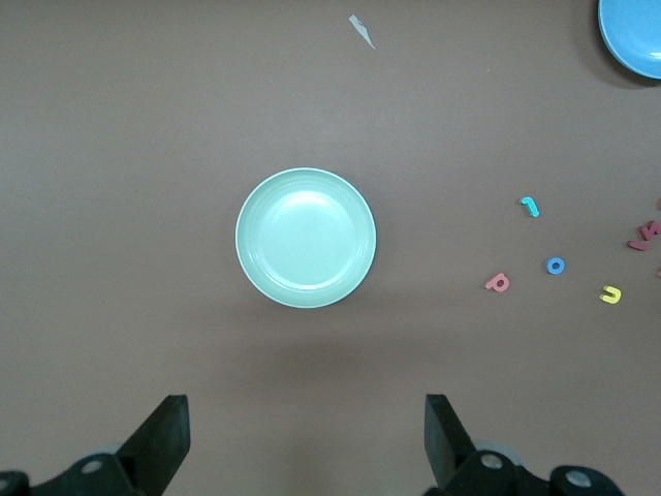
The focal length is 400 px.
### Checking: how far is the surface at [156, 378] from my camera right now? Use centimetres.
Around 61.4 cm.

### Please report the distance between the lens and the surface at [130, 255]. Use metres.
The surface at [130, 255] sits about 0.593 m away.

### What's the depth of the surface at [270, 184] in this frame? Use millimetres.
The surface at [270, 184] sits about 562 mm away.

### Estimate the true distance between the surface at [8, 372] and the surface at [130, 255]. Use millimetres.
They're about 272 mm apart.

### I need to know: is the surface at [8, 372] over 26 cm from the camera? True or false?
True

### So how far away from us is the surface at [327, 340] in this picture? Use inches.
Its depth is about 23.8 in.

